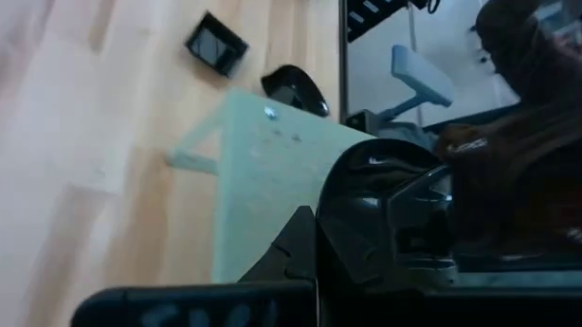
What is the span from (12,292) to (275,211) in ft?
0.665

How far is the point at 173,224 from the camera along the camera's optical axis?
29.3 centimetres

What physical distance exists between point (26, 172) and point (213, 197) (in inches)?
6.11

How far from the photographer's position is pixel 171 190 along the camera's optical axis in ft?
0.979

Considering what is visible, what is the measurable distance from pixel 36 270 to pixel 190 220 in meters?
0.121

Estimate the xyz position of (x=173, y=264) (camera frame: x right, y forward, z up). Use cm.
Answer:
(-11.0, 28.4, -9.5)

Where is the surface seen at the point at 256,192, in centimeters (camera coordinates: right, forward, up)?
(-2.0, 17.9, -1.7)

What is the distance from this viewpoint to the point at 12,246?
0.724ft

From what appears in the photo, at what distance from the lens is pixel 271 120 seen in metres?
0.199

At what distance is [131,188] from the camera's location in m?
0.278

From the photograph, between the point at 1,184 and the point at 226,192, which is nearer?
the point at 226,192

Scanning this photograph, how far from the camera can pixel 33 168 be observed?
9.40 inches

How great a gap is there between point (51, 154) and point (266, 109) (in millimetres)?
189

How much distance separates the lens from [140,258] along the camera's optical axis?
269 millimetres

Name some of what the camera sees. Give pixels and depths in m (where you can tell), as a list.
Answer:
- glossy black plate [354, 209]
- mat [259, 175]: 0.183 m

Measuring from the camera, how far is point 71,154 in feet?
0.840

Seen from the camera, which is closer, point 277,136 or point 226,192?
point 226,192

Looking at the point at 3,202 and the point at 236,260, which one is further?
the point at 3,202
